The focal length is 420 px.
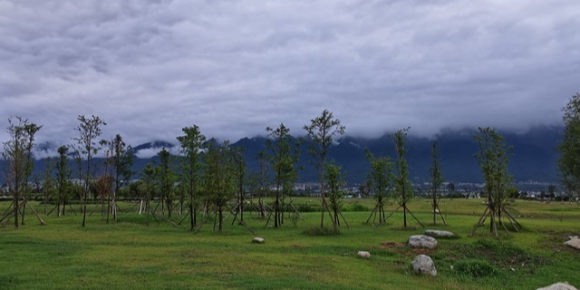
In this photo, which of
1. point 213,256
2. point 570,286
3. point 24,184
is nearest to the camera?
point 570,286

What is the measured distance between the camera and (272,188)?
53.9 meters

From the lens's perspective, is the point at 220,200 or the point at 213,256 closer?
the point at 213,256

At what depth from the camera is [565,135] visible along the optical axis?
110 ft

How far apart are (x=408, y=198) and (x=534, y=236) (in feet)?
37.5

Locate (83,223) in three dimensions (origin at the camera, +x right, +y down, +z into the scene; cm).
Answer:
(-1889, 719, 3859)

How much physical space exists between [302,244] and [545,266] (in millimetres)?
13380

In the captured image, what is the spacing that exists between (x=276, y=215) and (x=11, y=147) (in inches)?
1002

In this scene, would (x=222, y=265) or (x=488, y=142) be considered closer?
(x=222, y=265)

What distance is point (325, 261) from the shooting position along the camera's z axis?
820 inches

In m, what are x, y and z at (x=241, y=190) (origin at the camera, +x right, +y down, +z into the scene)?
(-4.93, 4.65, 42.86)

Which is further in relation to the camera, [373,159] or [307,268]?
[373,159]

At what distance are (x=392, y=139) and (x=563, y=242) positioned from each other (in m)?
19.7

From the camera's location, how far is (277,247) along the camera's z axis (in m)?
25.4

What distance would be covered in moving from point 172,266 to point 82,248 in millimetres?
8168

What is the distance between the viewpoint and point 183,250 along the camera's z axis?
2362 cm

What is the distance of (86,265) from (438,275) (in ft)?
50.7

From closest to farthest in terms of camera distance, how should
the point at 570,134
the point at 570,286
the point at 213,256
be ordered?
the point at 570,286 → the point at 213,256 → the point at 570,134

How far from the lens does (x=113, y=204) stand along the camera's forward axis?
44.3m

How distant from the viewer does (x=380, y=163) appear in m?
43.0

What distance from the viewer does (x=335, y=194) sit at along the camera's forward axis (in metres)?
36.9

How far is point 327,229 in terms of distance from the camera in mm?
32978

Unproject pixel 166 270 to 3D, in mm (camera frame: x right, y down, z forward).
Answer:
(-5083, 5158, 17327)
